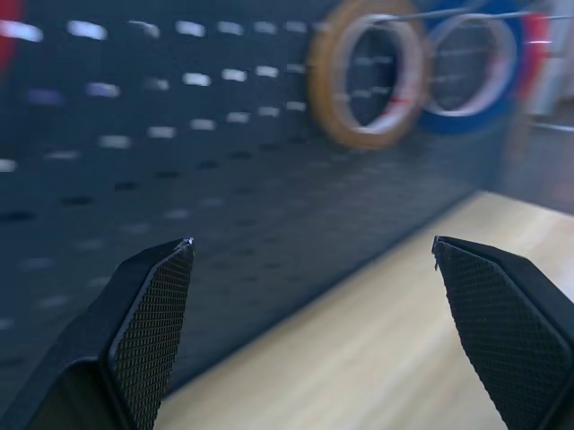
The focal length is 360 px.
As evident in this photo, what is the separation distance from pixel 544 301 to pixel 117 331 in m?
0.077

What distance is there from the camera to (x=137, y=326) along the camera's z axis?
0.065m

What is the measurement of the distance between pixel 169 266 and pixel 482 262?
73mm

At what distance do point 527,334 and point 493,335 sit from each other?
1.2 centimetres

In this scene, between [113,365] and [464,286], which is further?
[464,286]

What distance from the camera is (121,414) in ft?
0.198

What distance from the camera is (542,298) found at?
0.065 meters

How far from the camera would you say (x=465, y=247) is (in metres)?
0.091

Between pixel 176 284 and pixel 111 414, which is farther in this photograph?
pixel 176 284

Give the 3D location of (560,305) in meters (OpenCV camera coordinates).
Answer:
(0.050, 0.017, 0.064)

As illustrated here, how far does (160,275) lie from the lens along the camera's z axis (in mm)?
76

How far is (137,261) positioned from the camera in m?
0.079

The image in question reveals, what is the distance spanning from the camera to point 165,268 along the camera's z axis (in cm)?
8.0

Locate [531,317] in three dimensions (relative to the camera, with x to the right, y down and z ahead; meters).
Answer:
(0.045, 0.019, 0.064)

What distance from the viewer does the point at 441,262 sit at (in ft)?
0.342

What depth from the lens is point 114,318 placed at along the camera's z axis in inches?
2.44

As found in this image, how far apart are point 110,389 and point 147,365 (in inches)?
0.43

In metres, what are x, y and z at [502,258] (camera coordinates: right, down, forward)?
(0.048, 0.010, 0.079)

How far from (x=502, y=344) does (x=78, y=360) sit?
80 millimetres
